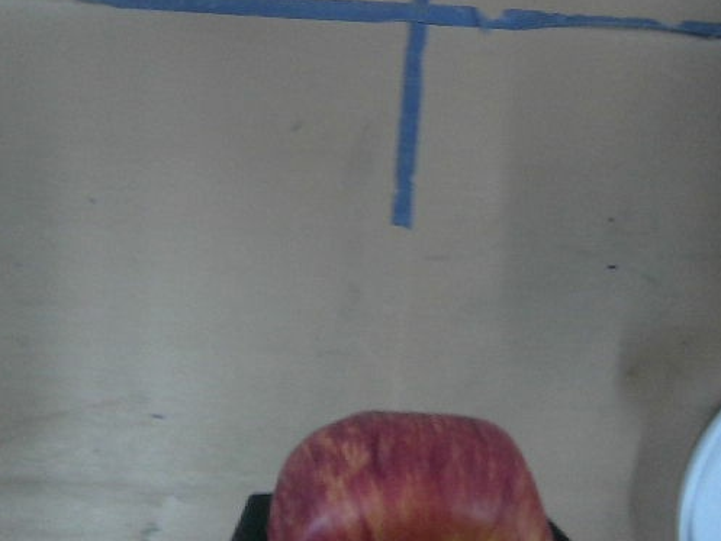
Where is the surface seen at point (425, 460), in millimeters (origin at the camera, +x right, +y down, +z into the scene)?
(12, 36, 126)

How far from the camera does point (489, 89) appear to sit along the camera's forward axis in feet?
1.087

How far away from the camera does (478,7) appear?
329 millimetres

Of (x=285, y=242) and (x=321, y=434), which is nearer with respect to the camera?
(x=321, y=434)

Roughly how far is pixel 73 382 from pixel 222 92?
160 mm

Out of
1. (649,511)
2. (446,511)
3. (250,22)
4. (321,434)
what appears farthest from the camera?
(649,511)

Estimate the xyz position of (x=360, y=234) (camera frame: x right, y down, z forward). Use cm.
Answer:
(0.0, -1.8, 33.2)

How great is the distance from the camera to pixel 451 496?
0.121 m

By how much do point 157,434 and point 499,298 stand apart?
18.4 centimetres

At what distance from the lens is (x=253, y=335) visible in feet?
1.089

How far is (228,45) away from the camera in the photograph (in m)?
0.323

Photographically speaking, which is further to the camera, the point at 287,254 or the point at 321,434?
the point at 287,254

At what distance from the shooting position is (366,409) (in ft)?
1.109

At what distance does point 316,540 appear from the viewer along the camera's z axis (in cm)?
11.7

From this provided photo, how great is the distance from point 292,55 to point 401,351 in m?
0.153

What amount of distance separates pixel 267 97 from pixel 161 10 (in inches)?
2.52

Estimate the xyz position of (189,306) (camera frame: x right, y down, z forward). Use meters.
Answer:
(-0.084, 0.018, 0.329)

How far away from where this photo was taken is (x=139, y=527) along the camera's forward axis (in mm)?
335

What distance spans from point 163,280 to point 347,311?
9.2 centimetres

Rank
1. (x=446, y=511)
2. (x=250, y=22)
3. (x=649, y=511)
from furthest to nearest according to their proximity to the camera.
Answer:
(x=649, y=511), (x=250, y=22), (x=446, y=511)

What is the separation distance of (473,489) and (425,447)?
0.47 inches

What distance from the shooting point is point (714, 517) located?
0.345m

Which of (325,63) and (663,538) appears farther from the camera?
(663,538)
